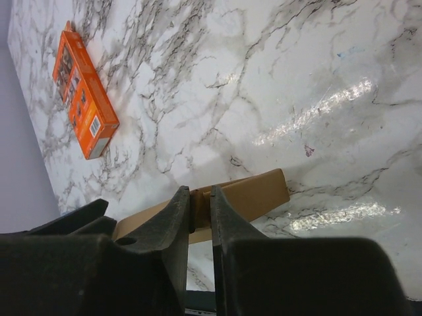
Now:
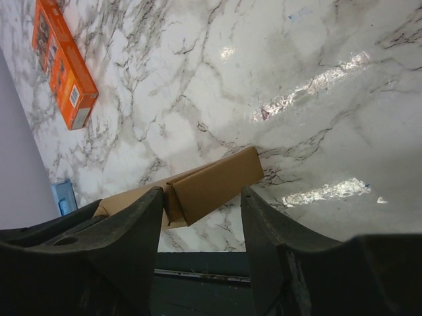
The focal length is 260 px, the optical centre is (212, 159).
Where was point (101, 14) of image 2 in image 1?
[127, 48]
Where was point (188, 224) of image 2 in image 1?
moved
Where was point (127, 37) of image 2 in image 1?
[154, 70]
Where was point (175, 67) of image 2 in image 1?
[207, 100]
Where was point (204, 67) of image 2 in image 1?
[239, 101]
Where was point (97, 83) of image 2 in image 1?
[118, 113]
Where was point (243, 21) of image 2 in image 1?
[285, 57]
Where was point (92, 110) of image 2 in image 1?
[111, 140]
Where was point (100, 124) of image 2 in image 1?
[119, 154]
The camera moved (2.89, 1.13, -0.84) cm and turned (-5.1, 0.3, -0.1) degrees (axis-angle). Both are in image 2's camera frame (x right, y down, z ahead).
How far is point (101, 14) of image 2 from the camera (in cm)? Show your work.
Match in image 1: (127, 48)
Lens distortion: small
Corrected for the turn = (127, 48) rotated by (5.1, -0.3, 0.1) degrees = (122, 19)
Parallax in x = 122 - 101 = 21 px
Pixels from centre = 122 - 212 = -90 px
Depth = (focal length · move right - pixels from centre · move ahead) / parallax = (260 · 2.89 - (-90) · (-0.84)) / 21 = (751.4 - 75.6) / 21 = 675.8 / 21 = 32.2 cm
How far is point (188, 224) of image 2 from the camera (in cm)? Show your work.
Match in image 1: it moved, so can't triangulate
Estimated depth ≈ 15.2 cm
